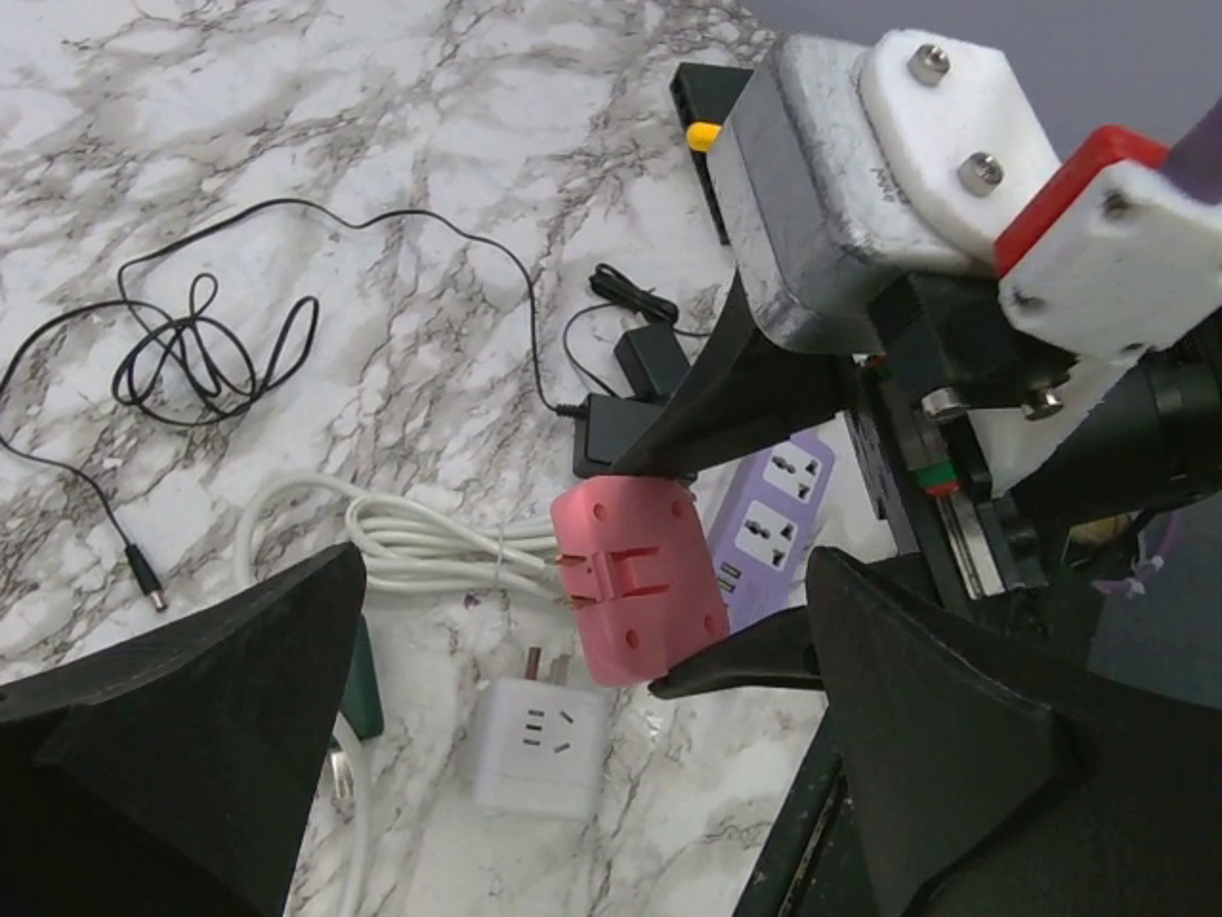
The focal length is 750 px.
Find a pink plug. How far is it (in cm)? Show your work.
Position in the image: (638, 581)
Edges: (608, 475), (667, 671)
Apparent size = sqrt((667 - 608)^2 + (671 - 475)^2) = 205 px
Physical size ≈ 6.4 cm
Depth = focal length * physical size / apparent size = 750 * 6.4 / 205 = 23.4 cm
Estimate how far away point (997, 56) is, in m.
0.111
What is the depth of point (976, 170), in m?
0.095
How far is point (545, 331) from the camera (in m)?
0.490
